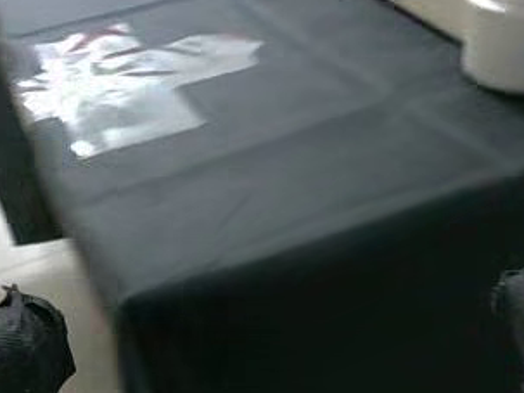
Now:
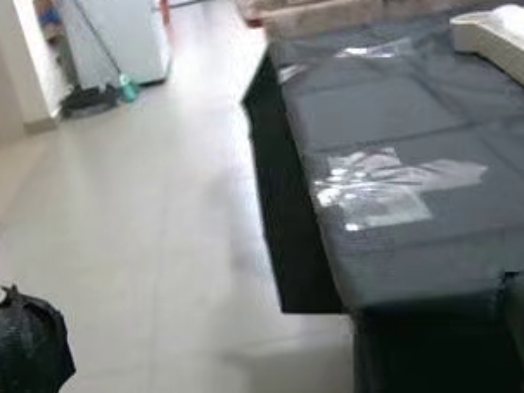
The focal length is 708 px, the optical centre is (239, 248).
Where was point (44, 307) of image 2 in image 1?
on the gripper
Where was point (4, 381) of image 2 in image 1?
on the gripper
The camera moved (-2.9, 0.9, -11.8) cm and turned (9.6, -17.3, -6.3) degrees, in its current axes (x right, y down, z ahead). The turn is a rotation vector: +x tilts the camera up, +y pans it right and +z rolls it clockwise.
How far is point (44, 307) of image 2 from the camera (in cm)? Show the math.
Match in image 1: it moves with the camera, so can't triangulate
Depth ≈ 10.1 cm
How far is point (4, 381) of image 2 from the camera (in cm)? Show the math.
Match in image 1: it moves with the camera, so can't triangulate
Depth ≈ 8.3 cm
